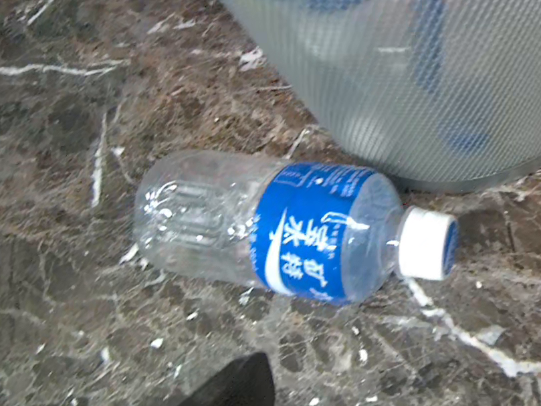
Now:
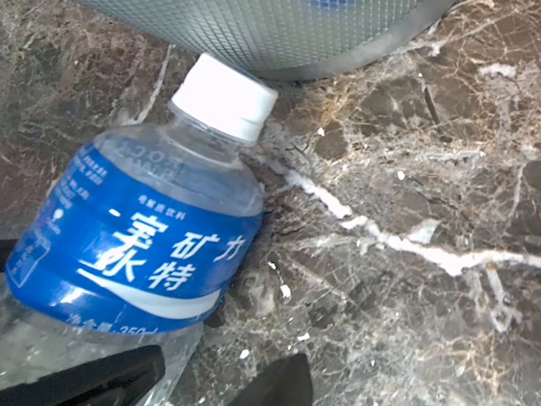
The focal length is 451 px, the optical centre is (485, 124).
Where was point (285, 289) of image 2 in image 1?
[363, 354]
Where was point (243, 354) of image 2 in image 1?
[313, 401]
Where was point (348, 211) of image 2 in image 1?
[429, 302]
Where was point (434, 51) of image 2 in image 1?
[519, 197]
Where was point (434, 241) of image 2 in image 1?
[497, 344]
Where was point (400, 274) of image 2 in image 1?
[465, 365]
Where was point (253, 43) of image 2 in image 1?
[404, 156]
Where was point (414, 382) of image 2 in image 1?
out of view
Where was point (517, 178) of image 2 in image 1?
out of view
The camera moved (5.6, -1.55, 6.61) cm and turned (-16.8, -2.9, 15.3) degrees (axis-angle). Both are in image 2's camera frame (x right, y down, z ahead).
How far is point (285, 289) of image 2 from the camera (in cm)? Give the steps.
In image 1: (363, 354)
Lens distortion: small, but non-square pixels can throw off triangulation
Depth ~ 19.0 cm
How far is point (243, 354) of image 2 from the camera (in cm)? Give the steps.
In image 1: (313, 401)
Lens distortion: small, but non-square pixels can throw off triangulation
Depth ~ 18.9 cm
